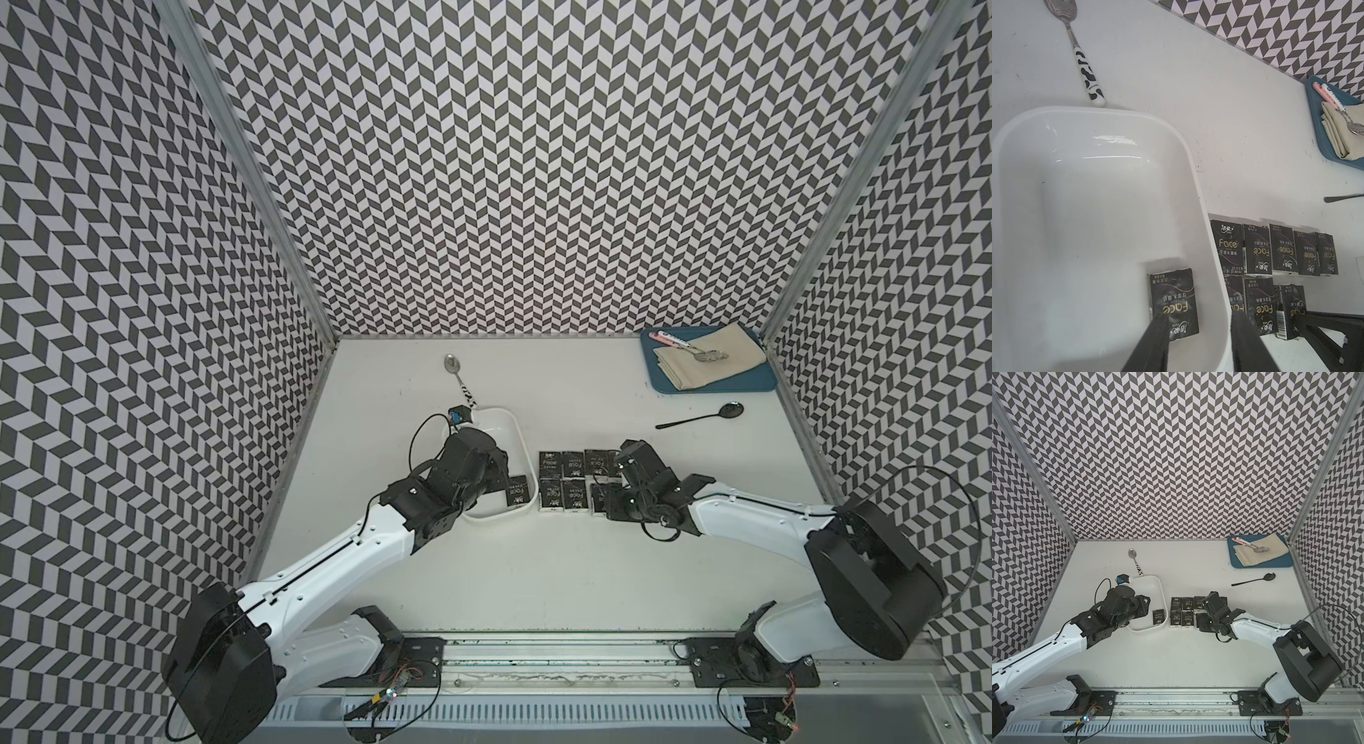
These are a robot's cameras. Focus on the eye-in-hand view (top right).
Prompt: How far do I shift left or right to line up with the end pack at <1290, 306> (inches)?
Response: right 6

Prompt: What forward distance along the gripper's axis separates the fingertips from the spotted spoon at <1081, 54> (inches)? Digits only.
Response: 10

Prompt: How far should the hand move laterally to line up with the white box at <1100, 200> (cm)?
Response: left 9

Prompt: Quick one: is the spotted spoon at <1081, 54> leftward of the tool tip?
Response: Yes.

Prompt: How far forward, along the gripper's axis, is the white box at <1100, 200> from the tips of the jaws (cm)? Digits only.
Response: 15

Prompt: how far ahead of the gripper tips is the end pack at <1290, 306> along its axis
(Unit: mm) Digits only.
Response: 125

